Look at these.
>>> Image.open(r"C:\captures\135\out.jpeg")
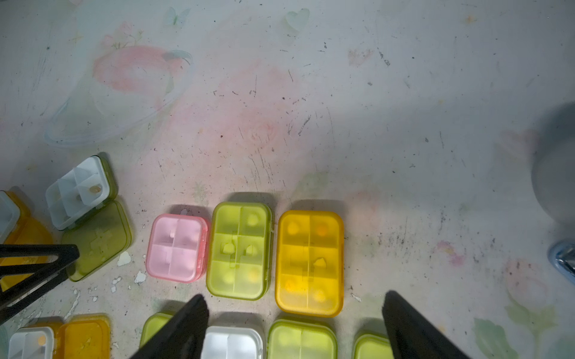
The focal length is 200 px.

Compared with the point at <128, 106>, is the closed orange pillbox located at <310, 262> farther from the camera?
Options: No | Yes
No
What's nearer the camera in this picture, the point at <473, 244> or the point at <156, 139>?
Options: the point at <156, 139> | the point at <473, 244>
the point at <473, 244>
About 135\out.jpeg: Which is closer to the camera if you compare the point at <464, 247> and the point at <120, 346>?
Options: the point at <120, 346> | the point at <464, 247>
the point at <464, 247>
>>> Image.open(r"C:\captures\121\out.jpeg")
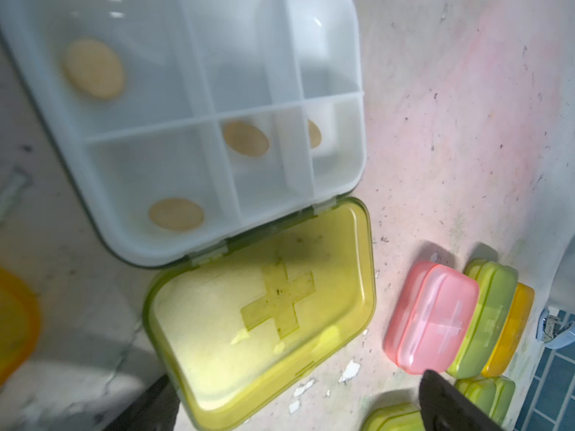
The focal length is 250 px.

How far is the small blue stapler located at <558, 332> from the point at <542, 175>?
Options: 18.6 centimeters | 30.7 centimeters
30.7 centimeters
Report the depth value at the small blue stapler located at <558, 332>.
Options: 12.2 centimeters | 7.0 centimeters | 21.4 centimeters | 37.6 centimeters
37.6 centimeters
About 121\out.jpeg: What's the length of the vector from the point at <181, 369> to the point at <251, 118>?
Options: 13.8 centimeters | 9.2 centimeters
9.2 centimeters
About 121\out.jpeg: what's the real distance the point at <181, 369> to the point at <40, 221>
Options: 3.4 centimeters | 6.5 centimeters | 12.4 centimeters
6.5 centimeters
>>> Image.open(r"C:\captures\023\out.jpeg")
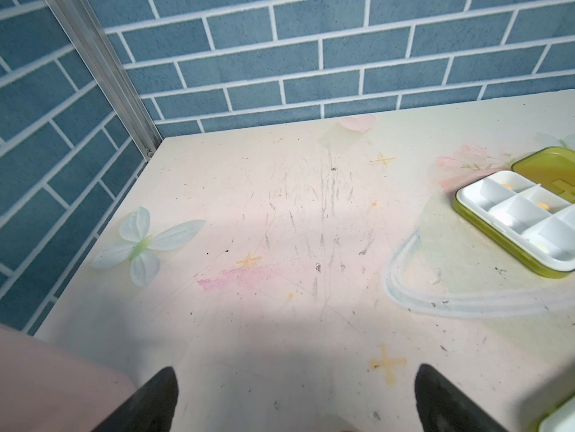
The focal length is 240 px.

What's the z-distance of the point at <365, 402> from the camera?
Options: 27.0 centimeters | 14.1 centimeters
14.1 centimeters
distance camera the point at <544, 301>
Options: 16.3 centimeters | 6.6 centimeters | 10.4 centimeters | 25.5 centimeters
16.3 centimeters
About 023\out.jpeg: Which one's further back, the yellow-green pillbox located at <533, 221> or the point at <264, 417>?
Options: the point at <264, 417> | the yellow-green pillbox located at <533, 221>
the yellow-green pillbox located at <533, 221>
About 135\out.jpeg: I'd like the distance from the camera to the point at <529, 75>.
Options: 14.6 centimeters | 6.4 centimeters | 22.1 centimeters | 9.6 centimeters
22.1 centimeters
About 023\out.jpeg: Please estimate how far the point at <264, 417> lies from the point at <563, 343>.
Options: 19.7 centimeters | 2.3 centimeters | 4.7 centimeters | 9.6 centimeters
19.7 centimeters
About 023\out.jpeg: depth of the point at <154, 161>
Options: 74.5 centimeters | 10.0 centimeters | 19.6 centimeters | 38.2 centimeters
38.2 centimeters
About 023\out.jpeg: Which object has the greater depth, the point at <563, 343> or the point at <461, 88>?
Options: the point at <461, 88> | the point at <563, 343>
the point at <461, 88>
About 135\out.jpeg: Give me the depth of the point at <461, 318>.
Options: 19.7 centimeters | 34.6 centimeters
19.7 centimeters
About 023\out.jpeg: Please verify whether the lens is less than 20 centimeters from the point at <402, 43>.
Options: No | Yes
No
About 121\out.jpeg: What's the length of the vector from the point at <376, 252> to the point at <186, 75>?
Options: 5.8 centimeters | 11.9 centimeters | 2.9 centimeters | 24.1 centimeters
11.9 centimeters
